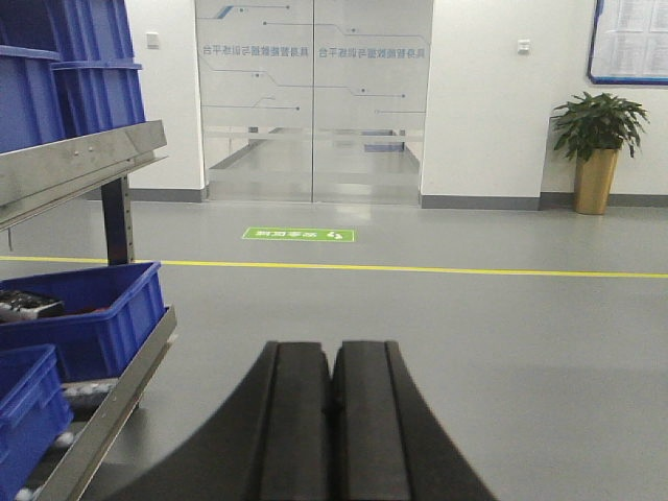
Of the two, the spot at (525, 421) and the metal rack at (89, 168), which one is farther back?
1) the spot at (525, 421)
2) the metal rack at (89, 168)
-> 1
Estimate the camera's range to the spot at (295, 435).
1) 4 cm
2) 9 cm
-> 2
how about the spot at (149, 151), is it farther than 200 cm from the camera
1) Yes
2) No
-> 2
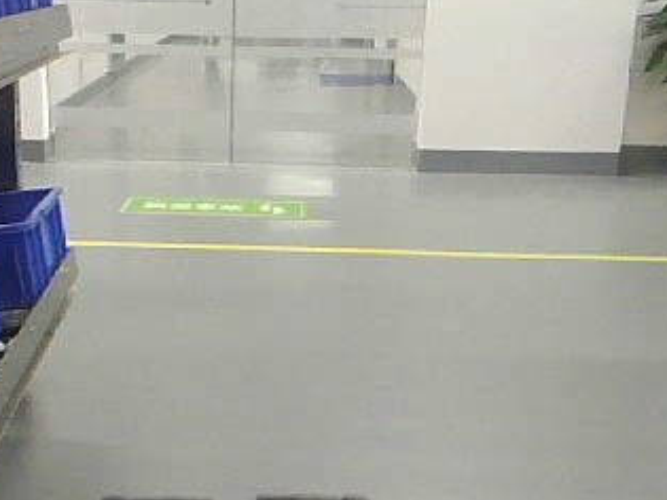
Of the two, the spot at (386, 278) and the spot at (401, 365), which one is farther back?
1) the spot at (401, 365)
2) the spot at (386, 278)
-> 2
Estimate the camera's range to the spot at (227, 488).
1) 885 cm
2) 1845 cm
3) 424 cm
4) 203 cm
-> 4
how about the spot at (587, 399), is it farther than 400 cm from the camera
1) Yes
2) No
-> 2
